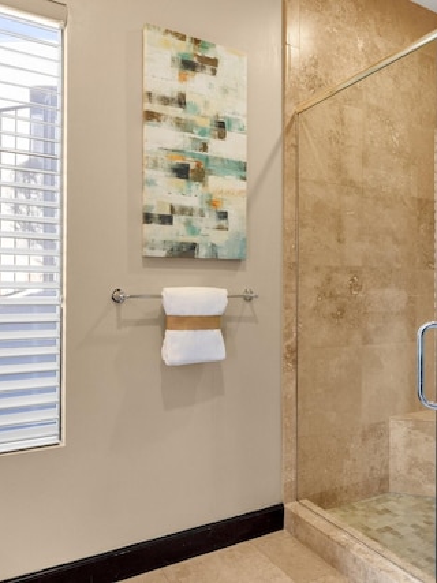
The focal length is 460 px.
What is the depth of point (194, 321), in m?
1.784
